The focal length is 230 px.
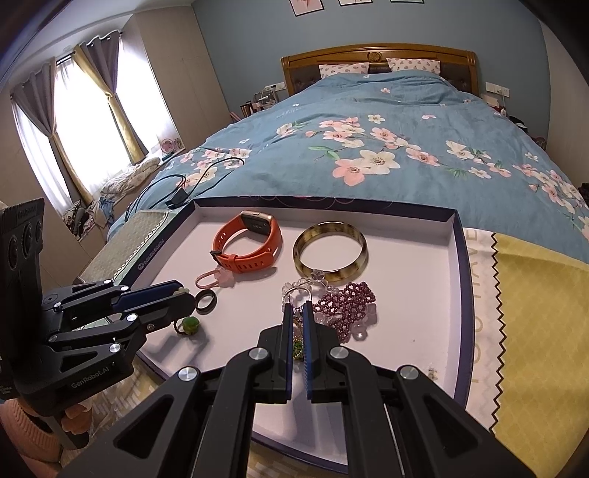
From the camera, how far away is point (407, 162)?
1.315 ft

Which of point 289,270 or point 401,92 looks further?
point 401,92

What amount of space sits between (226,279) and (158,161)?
230.9 cm

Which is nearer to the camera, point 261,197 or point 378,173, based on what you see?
point 261,197

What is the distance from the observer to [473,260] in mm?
147

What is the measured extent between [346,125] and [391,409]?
0.68m

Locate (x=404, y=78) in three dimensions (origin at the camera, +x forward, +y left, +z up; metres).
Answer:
(1.105, -0.781, 1.265)

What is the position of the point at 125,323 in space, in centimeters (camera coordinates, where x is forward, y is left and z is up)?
(10.1, 10.0, -4.0)

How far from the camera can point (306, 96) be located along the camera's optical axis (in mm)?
1292

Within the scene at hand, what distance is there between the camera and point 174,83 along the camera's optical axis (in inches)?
63.01

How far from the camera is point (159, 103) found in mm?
1632

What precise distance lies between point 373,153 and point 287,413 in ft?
1.58

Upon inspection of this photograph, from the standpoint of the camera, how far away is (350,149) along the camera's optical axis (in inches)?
17.62

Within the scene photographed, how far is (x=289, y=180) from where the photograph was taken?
1.386 ft

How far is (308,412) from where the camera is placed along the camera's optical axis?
11.0 centimetres

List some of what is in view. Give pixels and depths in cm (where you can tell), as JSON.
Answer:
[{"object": "purple beaded bracelet", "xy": [348, 305]}, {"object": "pink charm", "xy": [215, 281], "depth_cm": 19.4}, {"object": "tray", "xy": [416, 279], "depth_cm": 15.3}, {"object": "black ring", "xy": [205, 301]}, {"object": "green stone", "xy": [298, 348]}]

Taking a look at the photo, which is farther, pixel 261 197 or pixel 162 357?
pixel 261 197

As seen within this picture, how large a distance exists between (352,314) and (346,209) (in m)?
0.10
